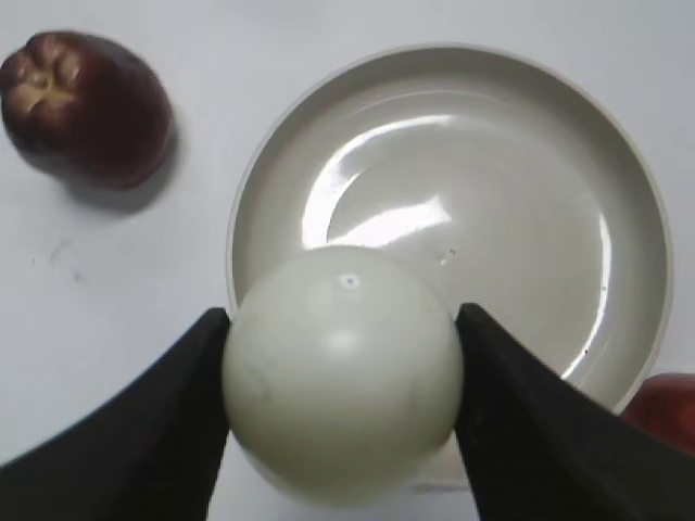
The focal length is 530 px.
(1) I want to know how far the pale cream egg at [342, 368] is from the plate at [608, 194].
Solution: Going straight from the pale cream egg at [342, 368] to the plate at [608, 194] covers 8.4 in.
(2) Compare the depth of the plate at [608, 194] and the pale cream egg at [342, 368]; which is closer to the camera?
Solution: When the plate at [608, 194] and the pale cream egg at [342, 368] are compared by distance to the camera, the closer is the pale cream egg.
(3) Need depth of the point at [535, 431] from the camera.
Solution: The distance from the camera to the point at [535, 431] is 3.0 in.
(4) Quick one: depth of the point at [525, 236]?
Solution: From the viewpoint of this photo, the point at [525, 236] is 10.4 in away.
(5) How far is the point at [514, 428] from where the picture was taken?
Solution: The depth of the point at [514, 428] is 3.3 in.
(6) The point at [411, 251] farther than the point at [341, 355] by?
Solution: The distance from the camera to the point at [411, 251] exceeds that to the point at [341, 355] by 7.0 in.
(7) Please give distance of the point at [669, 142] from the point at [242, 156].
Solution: The point at [242, 156] lies at a distance from the point at [669, 142] of about 8.8 in.
